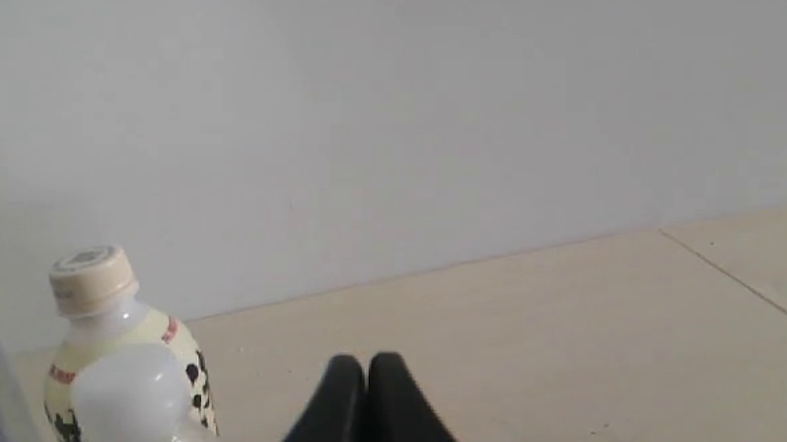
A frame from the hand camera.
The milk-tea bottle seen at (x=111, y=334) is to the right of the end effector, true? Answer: no
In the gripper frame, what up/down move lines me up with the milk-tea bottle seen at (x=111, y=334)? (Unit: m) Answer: Move the gripper 0.059 meters down.
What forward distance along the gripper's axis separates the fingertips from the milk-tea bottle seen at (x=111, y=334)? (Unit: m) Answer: 0.129 meters along the approach axis.
